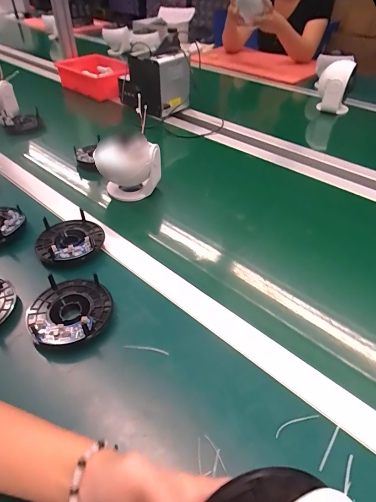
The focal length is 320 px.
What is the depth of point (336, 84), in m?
0.94
